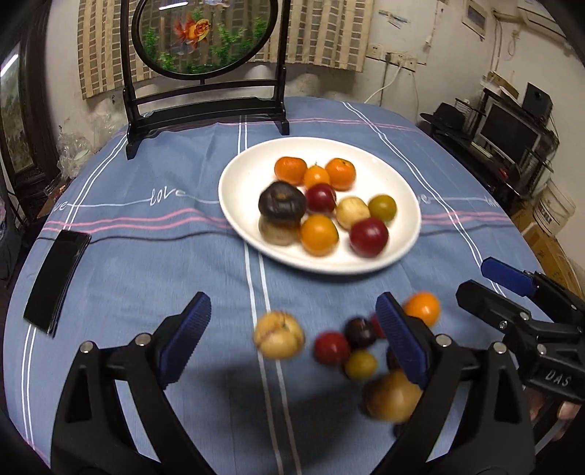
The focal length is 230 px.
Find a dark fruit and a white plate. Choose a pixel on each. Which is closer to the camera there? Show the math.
Dark fruit: pixel (368, 235), depth: about 20.8 cm
White plate: pixel (248, 174), depth: about 29.9 cm
Depths: 20.8 < 29.9
Answer: dark fruit
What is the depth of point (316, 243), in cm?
21.0
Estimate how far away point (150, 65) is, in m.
0.293
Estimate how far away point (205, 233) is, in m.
0.228
